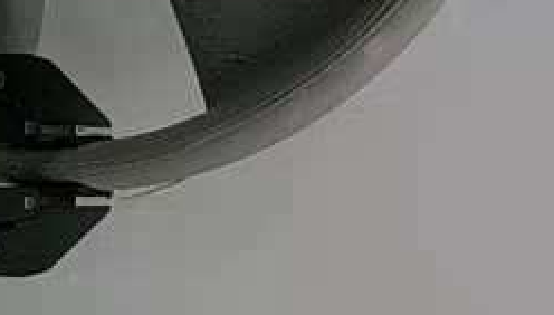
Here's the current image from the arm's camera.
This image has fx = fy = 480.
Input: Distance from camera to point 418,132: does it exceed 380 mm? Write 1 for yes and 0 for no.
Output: 0
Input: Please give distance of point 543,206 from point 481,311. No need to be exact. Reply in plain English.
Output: About 67 mm.
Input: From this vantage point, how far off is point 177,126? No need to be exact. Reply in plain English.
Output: Looks like 129 mm.
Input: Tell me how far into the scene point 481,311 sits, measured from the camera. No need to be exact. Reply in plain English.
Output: About 258 mm from the camera.
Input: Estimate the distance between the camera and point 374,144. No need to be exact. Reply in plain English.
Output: About 264 mm from the camera.
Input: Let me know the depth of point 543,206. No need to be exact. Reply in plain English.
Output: 251 mm.
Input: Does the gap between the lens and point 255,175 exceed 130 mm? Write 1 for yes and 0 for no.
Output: 1
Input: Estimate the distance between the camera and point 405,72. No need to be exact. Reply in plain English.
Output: Estimated at 260 mm.
